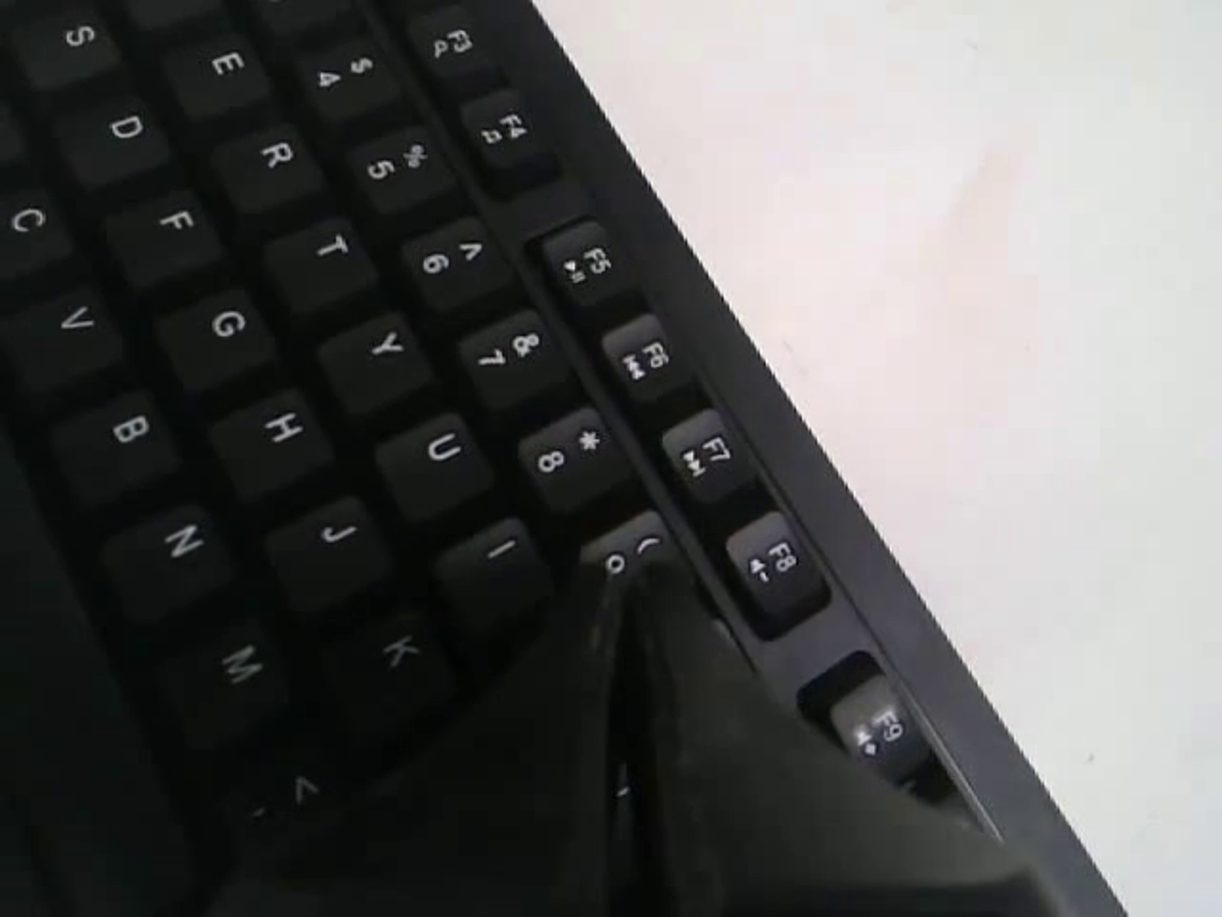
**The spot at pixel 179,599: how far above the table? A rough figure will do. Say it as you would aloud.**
Two centimetres

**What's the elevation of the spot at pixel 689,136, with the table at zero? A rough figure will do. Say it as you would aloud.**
Zero centimetres

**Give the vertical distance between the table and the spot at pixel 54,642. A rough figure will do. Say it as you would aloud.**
Two centimetres

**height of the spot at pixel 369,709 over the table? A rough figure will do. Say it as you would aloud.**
Two centimetres

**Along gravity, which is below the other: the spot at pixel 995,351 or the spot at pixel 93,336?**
The spot at pixel 995,351

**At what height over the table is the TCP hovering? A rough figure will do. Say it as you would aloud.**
Four centimetres

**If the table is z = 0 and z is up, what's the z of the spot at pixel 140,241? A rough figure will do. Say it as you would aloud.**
Two centimetres

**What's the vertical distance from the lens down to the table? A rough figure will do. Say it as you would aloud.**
Sixteen centimetres

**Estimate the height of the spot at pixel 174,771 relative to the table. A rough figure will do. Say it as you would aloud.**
Two centimetres

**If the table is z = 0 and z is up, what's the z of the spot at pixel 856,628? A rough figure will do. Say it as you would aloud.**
Two centimetres

